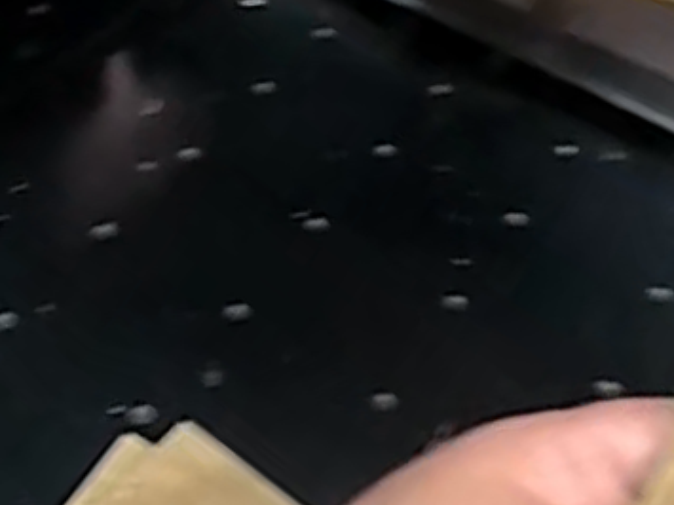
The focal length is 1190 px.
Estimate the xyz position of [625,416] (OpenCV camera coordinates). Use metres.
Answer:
(0.067, 0.038, 0.293)

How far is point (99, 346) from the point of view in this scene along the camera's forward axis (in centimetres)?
56.4

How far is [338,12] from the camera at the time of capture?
781 mm

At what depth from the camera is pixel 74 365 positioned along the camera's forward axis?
0.554 meters

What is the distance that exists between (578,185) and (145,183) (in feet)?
0.838

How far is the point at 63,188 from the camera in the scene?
2.048ft

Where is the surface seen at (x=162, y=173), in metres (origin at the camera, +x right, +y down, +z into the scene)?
(-0.097, -0.043, 0.651)

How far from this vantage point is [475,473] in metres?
0.278

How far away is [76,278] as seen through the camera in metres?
0.588

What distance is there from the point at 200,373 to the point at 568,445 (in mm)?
299

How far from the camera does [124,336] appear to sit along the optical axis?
569mm

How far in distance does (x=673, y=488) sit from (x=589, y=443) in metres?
0.020

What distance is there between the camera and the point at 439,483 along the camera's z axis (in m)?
0.279

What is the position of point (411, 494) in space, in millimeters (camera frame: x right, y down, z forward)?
(16, 54, 279)

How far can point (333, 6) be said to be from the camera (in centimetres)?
78.7
